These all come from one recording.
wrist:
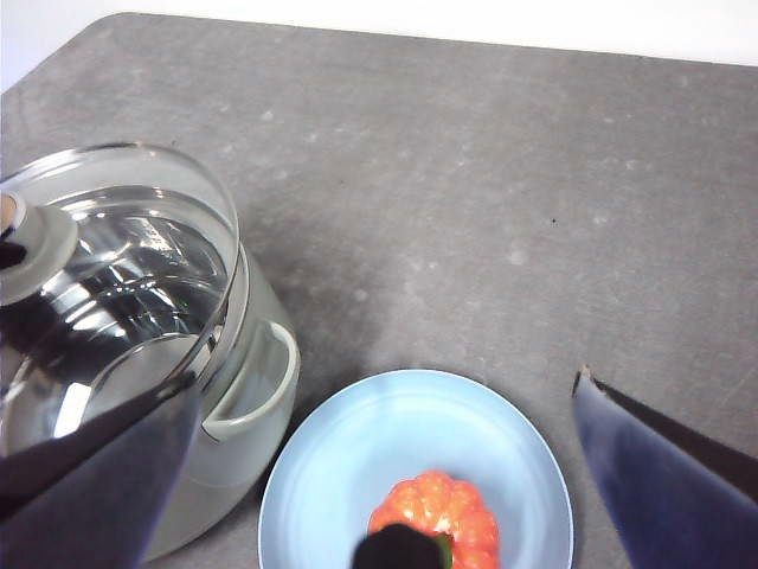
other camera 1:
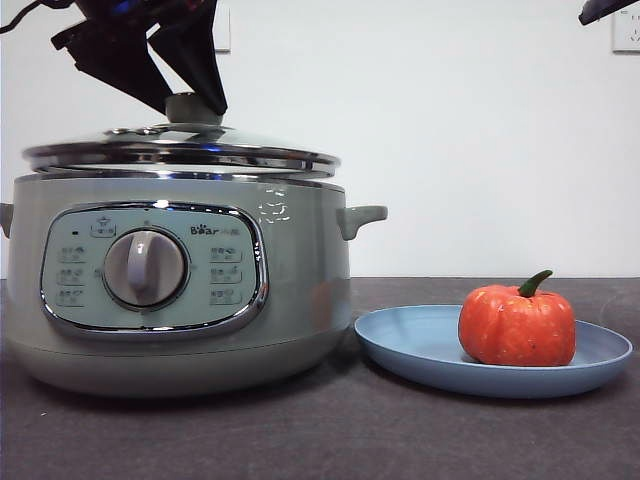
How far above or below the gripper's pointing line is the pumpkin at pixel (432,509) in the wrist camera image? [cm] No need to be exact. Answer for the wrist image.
Down: 16 cm.

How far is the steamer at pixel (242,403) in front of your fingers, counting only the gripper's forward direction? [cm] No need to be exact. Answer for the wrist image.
15 cm.

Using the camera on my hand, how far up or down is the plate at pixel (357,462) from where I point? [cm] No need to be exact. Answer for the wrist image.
Down: 19 cm.

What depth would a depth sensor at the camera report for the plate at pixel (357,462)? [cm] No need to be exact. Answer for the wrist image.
39 cm.

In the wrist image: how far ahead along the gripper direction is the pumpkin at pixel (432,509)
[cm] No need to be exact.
13 cm.

